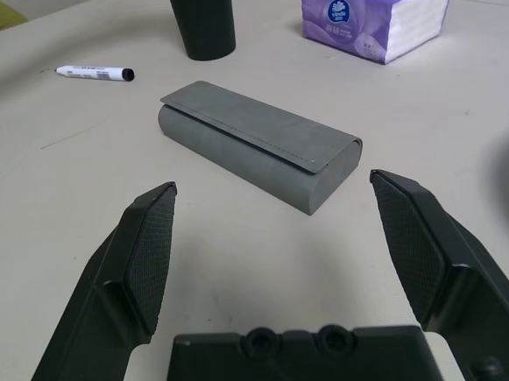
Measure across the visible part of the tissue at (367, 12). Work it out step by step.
Physical span ~ 14.7 cm
Opposite edges: (302, 6), (442, 20)
Span in pixels = sqrt((442 - 302)**2 + (20 - 6)**2) = 141 px
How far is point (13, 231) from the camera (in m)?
0.239
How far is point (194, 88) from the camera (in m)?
0.293
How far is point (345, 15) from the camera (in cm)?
34.4
